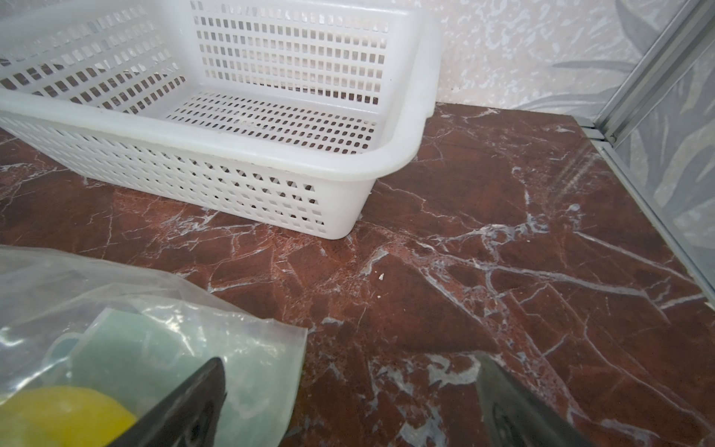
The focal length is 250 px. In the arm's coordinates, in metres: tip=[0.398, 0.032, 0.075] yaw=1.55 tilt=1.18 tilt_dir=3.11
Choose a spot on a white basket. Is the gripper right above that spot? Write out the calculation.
White basket: pixel (274, 100)
Where the gripper would land: (348, 401)
Gap right in the picture ≈ -0.104 m
Gap up in the picture ≈ 0.320 m
Picture right, in the arm's axes = (cos(yaw), sin(yaw)) = (cos(1.55), sin(1.55)) = (0.021, 1.000)
Picture up, in the arm's axes = (-sin(yaw), cos(yaw)) = (-1.000, 0.021)
Move = gap right × picture right + gap up × picture up = -0.104 × (0.021, 1.000) + 0.320 × (-1.000, 0.021) = (-0.322, -0.097) m
Target = tip + move = (0.398, 0.032) + (-0.322, -0.097) = (0.076, -0.065) m
Distance to move = √((-0.322)² + (-0.097)²) = 0.336 m
Lined up (within 0.02 m)? 0.336 ≥ 0.02, so no
